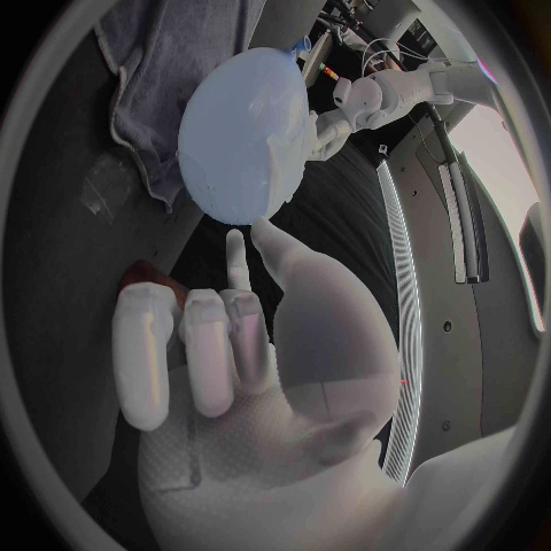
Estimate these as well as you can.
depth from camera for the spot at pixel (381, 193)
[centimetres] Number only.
170.8
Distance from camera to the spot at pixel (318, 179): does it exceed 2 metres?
No.
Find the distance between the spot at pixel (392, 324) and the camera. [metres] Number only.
1.135
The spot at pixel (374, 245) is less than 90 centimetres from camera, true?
No.
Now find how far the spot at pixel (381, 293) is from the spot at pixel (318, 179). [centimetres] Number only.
94.9
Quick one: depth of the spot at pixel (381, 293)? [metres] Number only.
1.151
